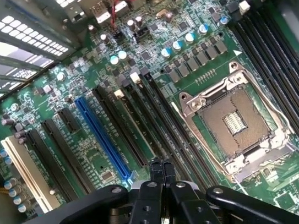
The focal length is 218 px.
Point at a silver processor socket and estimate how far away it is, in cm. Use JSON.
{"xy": [239, 121], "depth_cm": 20.8}
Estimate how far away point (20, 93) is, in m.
0.222
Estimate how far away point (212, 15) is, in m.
0.207
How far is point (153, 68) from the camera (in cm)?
21.3
